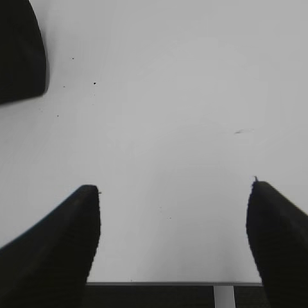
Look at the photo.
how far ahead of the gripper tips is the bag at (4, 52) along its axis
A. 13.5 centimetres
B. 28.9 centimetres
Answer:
B
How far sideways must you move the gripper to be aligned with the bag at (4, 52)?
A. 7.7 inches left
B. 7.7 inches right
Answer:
A
